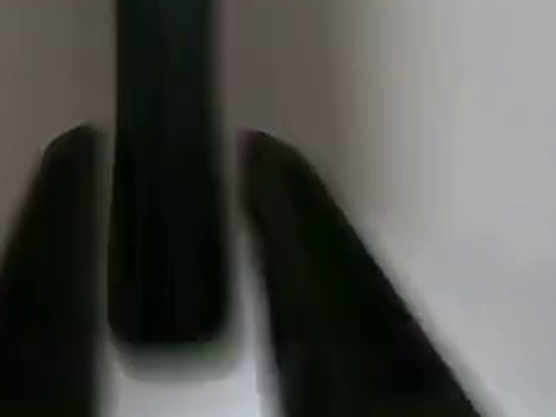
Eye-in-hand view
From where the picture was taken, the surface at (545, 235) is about 18.6 cm away.
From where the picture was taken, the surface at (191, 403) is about 17.1 cm away.
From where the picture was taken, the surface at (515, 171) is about 18.2 cm away.
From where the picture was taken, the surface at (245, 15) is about 16.3 cm away.
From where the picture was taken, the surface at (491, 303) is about 18.9 cm away.
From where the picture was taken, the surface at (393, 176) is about 17.7 cm away.
